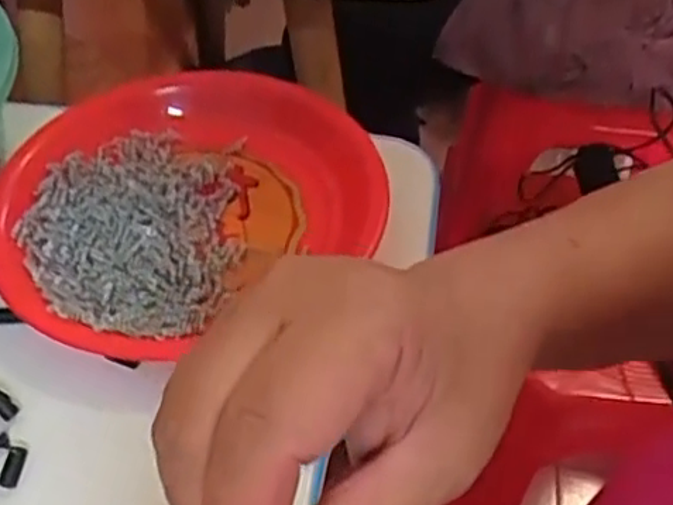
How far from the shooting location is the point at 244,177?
0.52 m

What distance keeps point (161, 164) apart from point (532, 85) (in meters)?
0.53

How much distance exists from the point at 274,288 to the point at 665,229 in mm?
228

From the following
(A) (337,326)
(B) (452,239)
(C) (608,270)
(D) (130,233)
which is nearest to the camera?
(A) (337,326)

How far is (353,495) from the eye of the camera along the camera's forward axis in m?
0.19

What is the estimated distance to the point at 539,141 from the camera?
3.705 ft

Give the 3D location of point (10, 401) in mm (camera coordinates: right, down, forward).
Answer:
(-163, 75, 399)

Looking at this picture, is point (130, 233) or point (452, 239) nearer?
point (130, 233)

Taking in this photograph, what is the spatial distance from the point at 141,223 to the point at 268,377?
12.16 inches

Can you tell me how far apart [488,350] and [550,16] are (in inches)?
29.92

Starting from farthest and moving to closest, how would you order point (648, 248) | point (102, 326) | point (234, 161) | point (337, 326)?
point (234, 161) → point (102, 326) → point (648, 248) → point (337, 326)

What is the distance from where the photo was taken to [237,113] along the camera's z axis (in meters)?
0.54

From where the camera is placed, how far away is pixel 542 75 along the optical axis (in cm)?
88.7

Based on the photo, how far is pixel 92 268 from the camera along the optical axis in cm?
44.3

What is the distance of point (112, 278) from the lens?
0.44 m

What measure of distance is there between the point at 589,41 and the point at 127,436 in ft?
2.40

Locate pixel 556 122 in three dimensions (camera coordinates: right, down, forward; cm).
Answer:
(28.3, -16.8, 105.9)

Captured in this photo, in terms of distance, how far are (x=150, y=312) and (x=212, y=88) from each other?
0.590 feet

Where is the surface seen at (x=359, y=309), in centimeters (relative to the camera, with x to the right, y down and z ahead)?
(0.5, 1.3, 18.4)

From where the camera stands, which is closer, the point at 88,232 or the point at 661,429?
the point at 88,232

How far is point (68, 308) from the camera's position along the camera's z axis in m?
0.41

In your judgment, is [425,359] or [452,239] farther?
[452,239]

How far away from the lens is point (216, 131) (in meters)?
0.54
